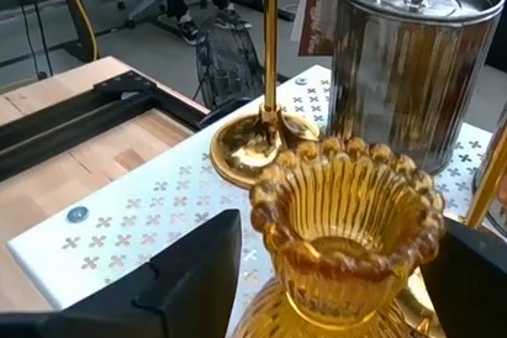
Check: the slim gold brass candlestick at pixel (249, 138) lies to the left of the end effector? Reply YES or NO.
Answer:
YES
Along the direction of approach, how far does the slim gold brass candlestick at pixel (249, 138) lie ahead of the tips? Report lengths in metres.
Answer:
0.116m
